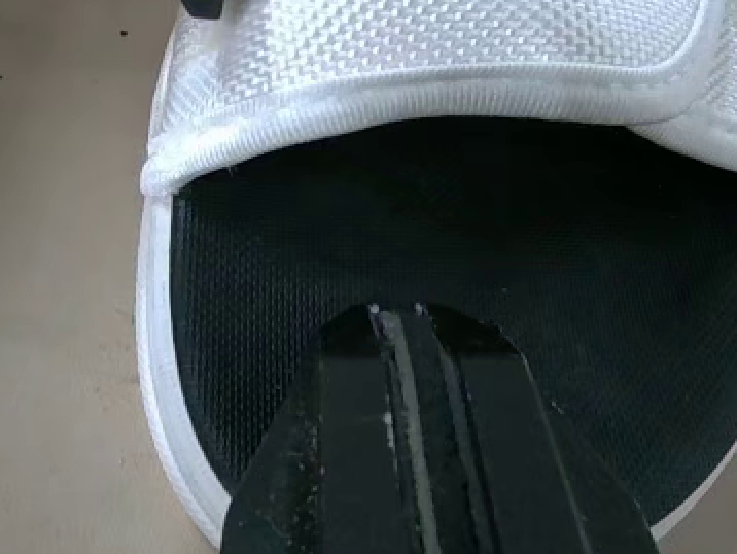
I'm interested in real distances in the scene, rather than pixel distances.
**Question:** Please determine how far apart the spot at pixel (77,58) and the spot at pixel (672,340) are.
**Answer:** Approx. 10.4 cm.

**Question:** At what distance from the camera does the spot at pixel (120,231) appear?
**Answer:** Approx. 11.2 cm.

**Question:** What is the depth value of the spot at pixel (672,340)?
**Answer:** Approx. 12.6 cm.

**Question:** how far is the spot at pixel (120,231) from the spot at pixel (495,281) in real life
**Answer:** Approx. 5.3 cm.

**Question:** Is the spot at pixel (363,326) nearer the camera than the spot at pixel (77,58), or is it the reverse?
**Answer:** The spot at pixel (363,326).

